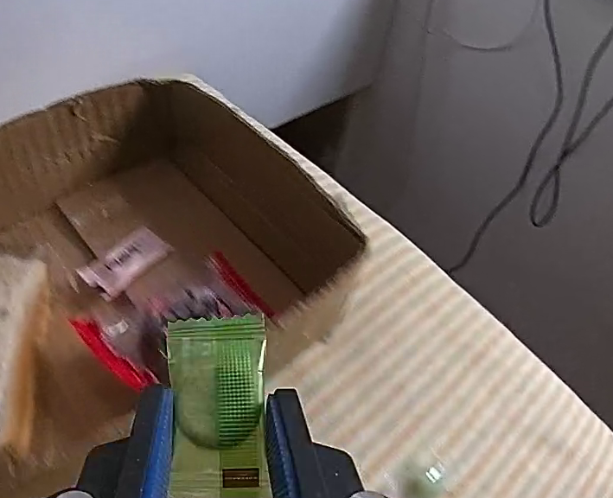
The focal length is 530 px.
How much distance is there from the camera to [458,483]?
22.9 cm

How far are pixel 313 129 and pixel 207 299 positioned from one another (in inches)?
21.70

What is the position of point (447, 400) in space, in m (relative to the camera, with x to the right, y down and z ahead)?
(0.073, 0.075, 0.256)

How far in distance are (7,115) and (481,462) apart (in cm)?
37.1

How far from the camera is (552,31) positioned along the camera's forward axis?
1.548 ft

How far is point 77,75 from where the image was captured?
35.5cm

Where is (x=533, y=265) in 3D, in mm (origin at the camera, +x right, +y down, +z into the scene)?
(281, 18, 613)

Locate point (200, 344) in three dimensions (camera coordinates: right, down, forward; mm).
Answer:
(-26, 23, 127)

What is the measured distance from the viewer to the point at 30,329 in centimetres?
20.3

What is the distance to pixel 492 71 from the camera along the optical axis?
1.801 feet

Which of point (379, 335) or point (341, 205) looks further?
point (379, 335)

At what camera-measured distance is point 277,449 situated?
0.100 m

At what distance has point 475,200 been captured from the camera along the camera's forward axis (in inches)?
25.26

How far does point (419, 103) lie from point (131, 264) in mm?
483

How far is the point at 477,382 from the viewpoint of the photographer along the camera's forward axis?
266 mm

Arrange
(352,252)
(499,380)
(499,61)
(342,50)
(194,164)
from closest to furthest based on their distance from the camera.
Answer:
(352,252) < (499,380) < (194,164) < (499,61) < (342,50)

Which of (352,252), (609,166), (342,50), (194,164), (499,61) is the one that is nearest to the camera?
(352,252)

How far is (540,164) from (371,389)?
0.415m

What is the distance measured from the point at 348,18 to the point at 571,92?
25.5 cm

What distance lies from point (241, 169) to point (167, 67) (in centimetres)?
19.0

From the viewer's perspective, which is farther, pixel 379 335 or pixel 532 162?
pixel 532 162

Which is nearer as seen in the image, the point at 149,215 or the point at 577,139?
the point at 149,215

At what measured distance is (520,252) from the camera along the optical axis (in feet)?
2.034
